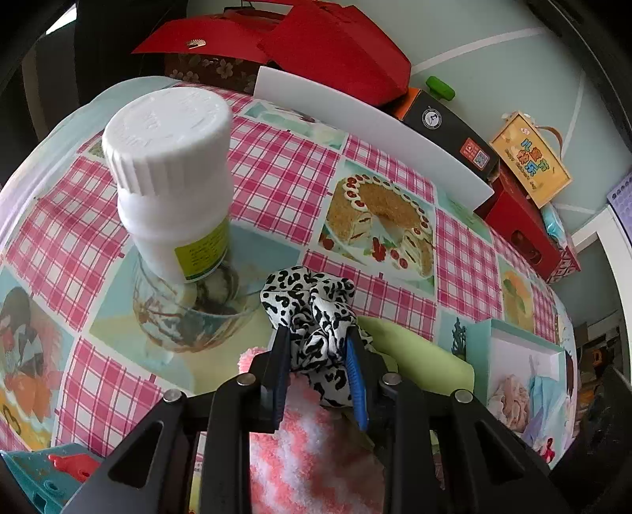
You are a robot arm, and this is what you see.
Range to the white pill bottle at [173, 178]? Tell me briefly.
Roughly 6.4 cm.
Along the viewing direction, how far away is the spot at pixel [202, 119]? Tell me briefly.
Roughly 6.3 cm.
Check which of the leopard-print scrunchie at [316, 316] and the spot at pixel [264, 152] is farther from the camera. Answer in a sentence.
The more distant is the spot at pixel [264, 152].
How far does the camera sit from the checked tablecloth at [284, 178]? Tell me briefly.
About 19.7 cm from the camera.
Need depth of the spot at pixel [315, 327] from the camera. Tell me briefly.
Maybe 12.3 cm.
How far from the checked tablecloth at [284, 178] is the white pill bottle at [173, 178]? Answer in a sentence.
It comes to 14.4 cm.
